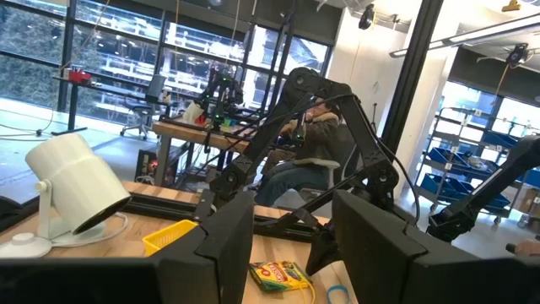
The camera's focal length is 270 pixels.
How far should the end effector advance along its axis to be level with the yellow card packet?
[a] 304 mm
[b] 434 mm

[a] 304 mm

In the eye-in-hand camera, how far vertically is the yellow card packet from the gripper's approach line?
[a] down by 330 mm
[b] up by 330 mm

[a] down by 330 mm

